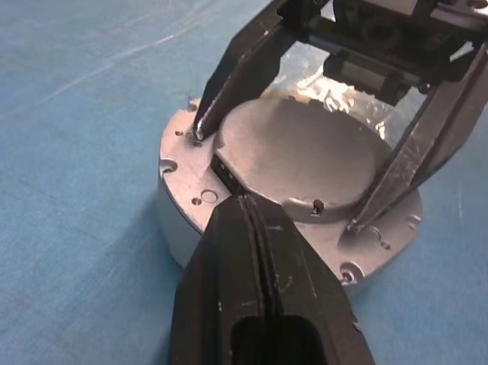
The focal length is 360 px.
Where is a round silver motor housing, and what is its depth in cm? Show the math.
Location: (312, 159)
Edge pixels: (159, 172), (420, 204)
Apparent size = √((420 - 159)² + (204 - 172)²) = 263 px
Actual size ≈ 8.6 cm
Depth = focal length × actual size / apparent size = 360 × 8.6 / 263 = 11.8 cm
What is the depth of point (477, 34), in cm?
11.1
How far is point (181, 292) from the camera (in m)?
0.065
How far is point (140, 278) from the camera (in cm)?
12.8
